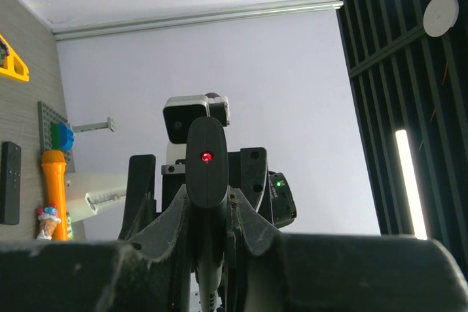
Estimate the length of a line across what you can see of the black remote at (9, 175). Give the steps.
Physical size ~ 14.9 cm
Edges: (8, 224), (11, 142)
Size in pixels = sqrt((11 - 8)**2 + (224 - 142)**2) = 82 px
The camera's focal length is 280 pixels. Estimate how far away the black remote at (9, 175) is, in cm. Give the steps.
Distance from the camera = focal length * physical size / size in pixels = 280 * 14.9 / 82 = 50.9 cm
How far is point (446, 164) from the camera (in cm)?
202.0
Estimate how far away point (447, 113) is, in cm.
190.9
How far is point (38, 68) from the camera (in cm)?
69.7
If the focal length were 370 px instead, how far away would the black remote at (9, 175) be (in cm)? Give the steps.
Distance from the camera = focal length * physical size / size in pixels = 370 * 14.9 / 82 = 67.2 cm
